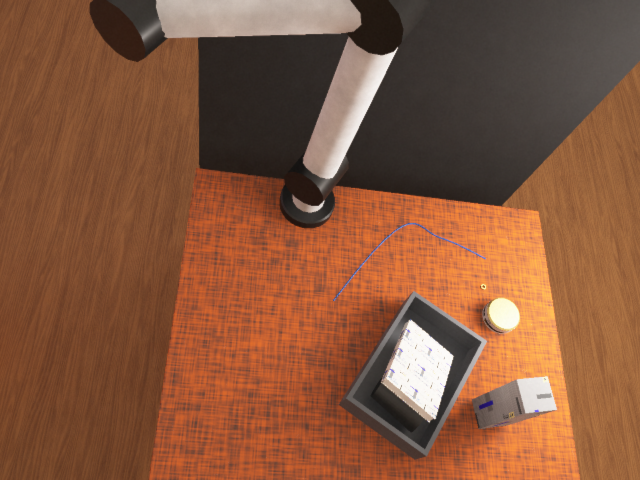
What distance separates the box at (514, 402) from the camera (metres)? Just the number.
1.14
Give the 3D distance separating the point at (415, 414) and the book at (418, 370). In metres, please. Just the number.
0.09
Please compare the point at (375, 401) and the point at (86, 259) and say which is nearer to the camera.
point at (375, 401)
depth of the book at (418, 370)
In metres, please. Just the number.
1.22
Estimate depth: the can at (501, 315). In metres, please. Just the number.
1.39
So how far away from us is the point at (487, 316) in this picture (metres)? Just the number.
1.39
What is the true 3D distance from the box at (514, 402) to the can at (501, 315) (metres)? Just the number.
0.29
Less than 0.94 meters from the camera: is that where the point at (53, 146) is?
No
